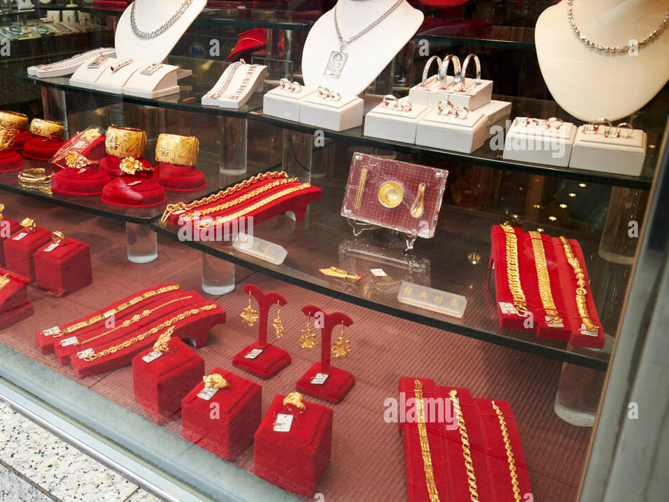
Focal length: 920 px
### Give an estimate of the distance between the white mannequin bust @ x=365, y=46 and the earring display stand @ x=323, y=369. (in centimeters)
40.3 cm

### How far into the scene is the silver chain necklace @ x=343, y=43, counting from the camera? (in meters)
1.157 m

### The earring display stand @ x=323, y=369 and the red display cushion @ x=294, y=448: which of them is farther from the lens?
The earring display stand

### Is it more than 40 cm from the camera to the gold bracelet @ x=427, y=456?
Yes

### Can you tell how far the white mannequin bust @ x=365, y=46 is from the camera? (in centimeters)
113.3 cm

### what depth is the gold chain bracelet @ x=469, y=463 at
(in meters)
0.898 m

